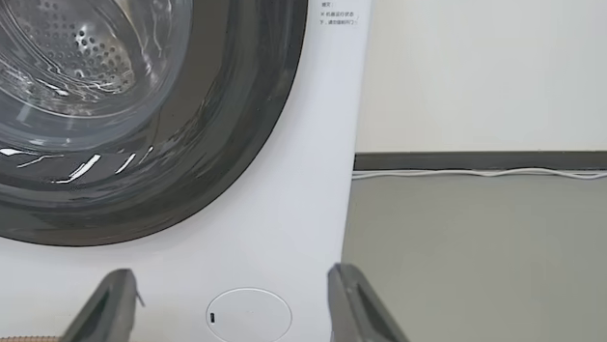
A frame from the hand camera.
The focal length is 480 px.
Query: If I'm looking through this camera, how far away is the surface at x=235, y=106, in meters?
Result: About 0.472 meters.
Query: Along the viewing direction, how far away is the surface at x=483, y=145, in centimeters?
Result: The surface at x=483, y=145 sits about 116.5 centimeters away.
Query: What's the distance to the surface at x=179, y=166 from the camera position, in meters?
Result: 0.491 meters.
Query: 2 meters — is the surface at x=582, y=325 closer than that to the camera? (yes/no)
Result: yes
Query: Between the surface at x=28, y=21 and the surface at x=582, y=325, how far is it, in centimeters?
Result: Close to 85.1 centimeters.
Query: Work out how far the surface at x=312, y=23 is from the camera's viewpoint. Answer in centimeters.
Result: About 45.6 centimeters.
